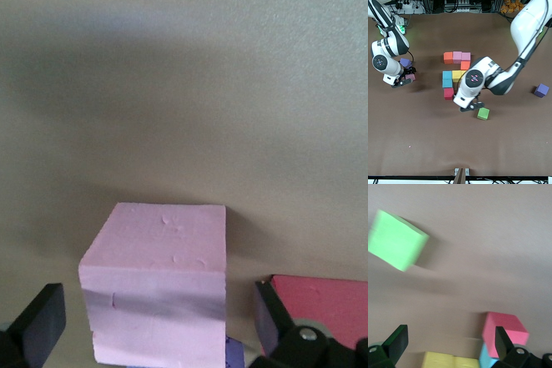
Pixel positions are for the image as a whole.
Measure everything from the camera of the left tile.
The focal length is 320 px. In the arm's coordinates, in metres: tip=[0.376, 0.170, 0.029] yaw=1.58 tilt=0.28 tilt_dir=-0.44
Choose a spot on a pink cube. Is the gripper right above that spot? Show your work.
Pink cube: at (157, 280)
Going straight down, the gripper lands at: (160, 286)
Gap right in the image ~ 0.004 m
Gap up in the image ~ 0.023 m
Image right, in the arm's axes = (cos(yaw), sin(yaw)) = (cos(1.58), sin(1.58)) = (-0.009, 1.000)
Image up, in the arm's axes = (-sin(yaw), cos(yaw)) = (-1.000, -0.009)
Move = gap right * image right + gap up * image up = 0.004 * (-0.009, 1.000) + 0.023 * (-1.000, -0.009) = (-0.023, 0.004) m
Goal = tip + move = (0.376, 0.170) + (-0.023, 0.004) = (0.353, 0.174) m
Distance to move = sqrt((-0.023)**2 + 0.004**2) = 0.023 m
Lined up (within 0.02 m)? 0.023 >= 0.02, so no
